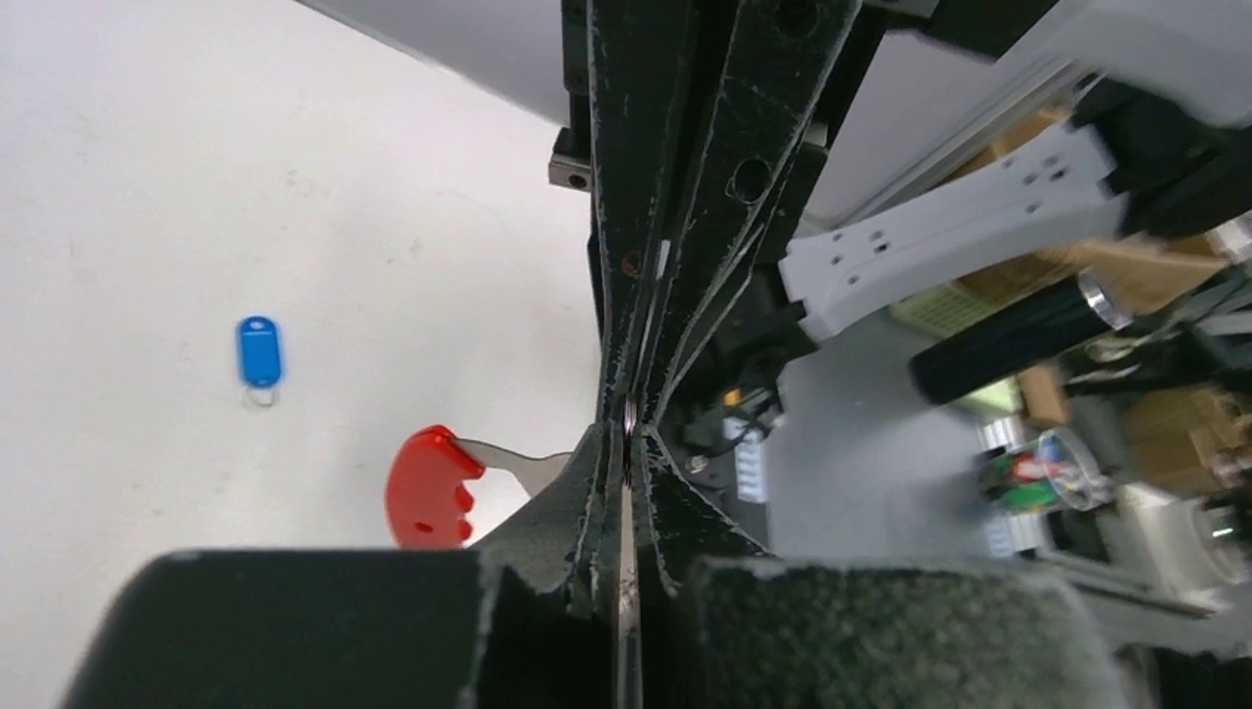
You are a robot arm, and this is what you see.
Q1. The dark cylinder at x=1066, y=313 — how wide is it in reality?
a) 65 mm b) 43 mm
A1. a

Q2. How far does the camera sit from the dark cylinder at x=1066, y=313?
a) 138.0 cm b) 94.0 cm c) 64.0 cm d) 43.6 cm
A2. c

